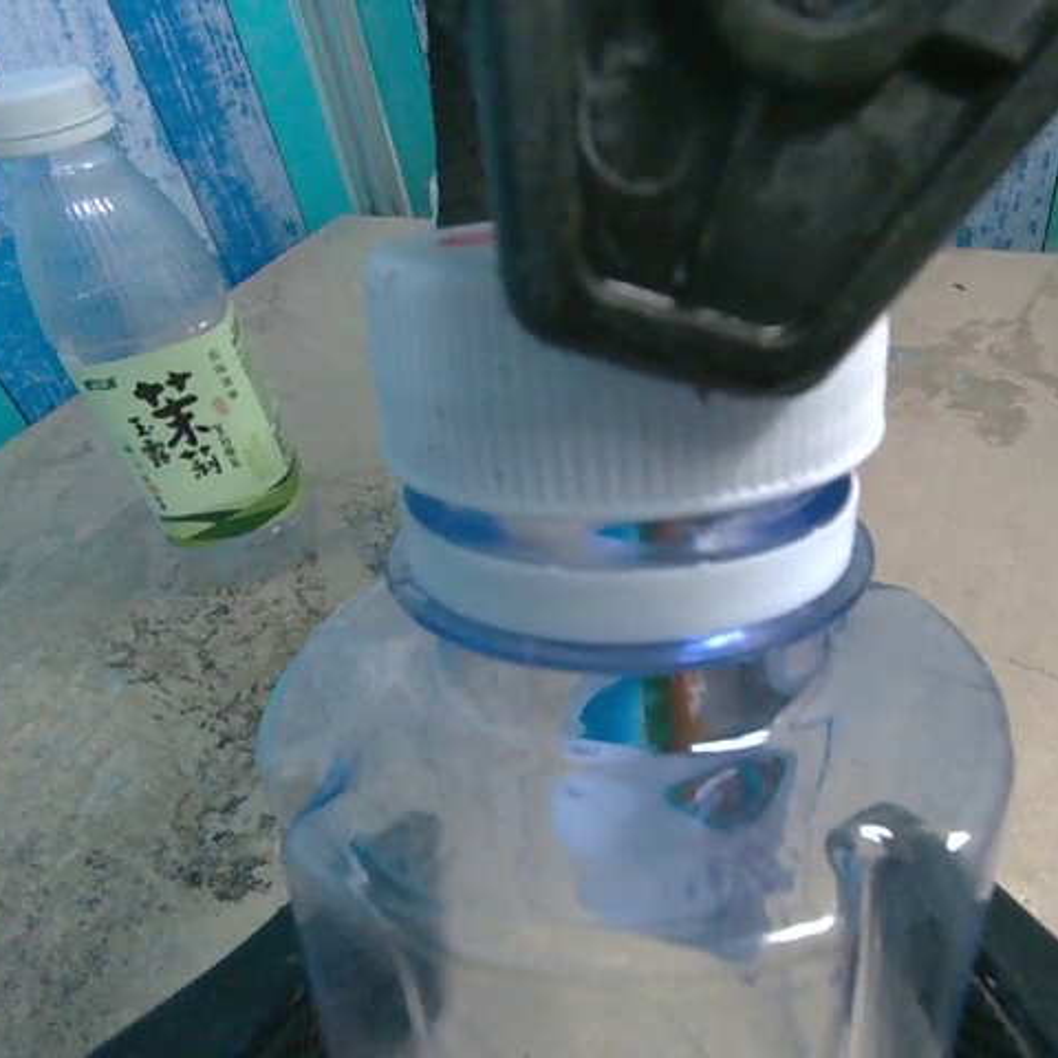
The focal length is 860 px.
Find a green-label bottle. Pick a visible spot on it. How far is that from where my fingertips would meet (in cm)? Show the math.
Where the fingertips would meet: pixel (648, 829), depth ≈ 9.5 cm
Green-label bottle: pixel (173, 364), depth ≈ 31.1 cm
Ahead = object depth − fingertip depth = 31.1 − 9.5 = 21.6 cm
Right of the fingertips ≈ -17.2 cm
Down from the fingertips ≈ -9.3 cm
Total distance = √(ahead² + right² + down²) = √(21.6² + (-17.2)² + (-9.3)²) = 29.1 cm
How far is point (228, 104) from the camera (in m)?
0.627
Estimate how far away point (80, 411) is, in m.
0.515
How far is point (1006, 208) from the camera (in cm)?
60.9
